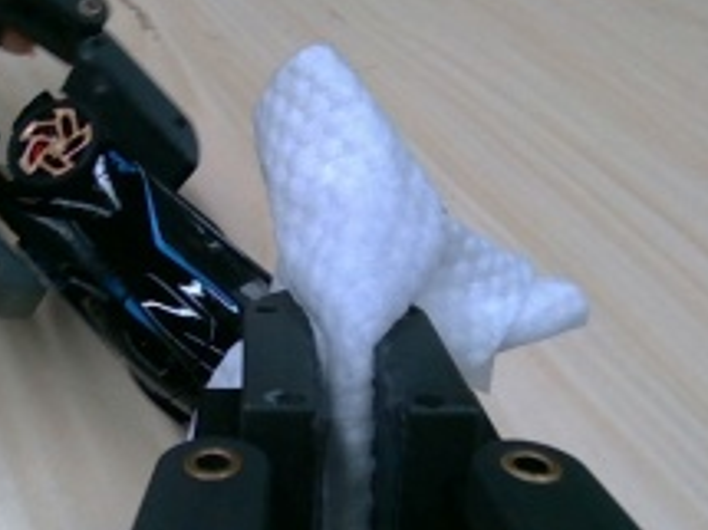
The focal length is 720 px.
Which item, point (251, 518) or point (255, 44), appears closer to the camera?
point (251, 518)

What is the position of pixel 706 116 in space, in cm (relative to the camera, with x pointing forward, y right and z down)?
(30.9, 13.8, -5.9)

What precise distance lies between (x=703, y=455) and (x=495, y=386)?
54 mm

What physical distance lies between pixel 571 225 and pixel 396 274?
0.172 metres

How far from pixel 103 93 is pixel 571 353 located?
0.146m

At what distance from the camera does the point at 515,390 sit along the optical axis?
0.659ft

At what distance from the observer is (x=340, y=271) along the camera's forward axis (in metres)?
0.093

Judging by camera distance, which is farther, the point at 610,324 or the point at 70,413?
the point at 610,324

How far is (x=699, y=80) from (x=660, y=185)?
0.273 ft

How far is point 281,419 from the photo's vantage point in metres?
0.073

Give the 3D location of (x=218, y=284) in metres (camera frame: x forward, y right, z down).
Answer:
(0.134, -0.026, 0.004)

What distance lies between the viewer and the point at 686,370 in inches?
8.45

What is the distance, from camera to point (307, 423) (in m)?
0.073

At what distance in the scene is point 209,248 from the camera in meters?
0.139

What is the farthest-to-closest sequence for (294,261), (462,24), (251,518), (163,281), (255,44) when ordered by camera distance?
(462,24) > (255,44) > (163,281) > (294,261) > (251,518)

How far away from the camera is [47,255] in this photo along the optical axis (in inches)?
5.76

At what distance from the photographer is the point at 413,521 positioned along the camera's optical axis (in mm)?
76

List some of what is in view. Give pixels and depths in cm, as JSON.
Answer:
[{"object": "white wet wipe", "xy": [363, 248], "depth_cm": 9.3}, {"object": "toy car", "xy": [116, 258], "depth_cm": 14.2}]
